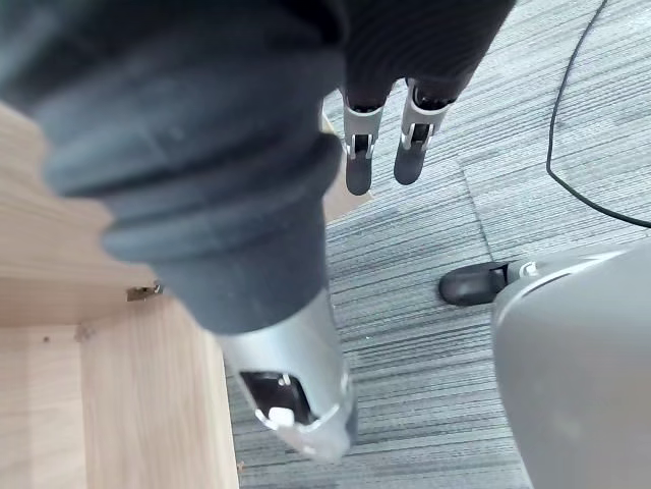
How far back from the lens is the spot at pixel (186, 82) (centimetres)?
4.1 cm
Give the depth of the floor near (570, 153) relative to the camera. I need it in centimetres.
52.5 cm
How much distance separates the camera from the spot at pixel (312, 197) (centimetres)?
6.2 cm
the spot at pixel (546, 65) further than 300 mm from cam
yep
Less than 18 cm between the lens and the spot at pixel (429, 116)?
yep
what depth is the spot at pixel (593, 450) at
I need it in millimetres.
91 mm
